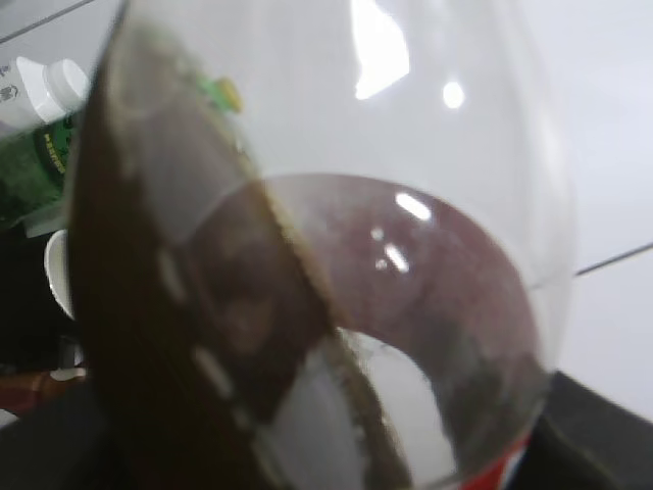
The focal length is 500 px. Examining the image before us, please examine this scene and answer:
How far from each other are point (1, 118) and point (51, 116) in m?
0.036

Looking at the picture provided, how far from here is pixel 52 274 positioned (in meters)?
0.343

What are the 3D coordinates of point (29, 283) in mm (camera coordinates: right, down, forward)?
(-205, 39, 346)

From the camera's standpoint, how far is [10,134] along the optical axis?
1.250 ft

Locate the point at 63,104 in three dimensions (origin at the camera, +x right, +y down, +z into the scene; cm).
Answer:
(-20.6, -9.5, 39.2)

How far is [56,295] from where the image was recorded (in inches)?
13.23

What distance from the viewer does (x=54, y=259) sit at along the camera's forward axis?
1.151ft

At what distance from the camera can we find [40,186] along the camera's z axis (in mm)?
362

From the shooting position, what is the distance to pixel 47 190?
0.364m

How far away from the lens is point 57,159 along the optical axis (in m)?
0.355

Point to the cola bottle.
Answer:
(307, 287)

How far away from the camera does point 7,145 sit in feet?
1.207
